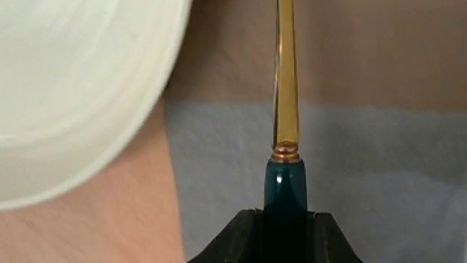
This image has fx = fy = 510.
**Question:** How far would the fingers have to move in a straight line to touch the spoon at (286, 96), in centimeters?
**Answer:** 3.8 centimeters.

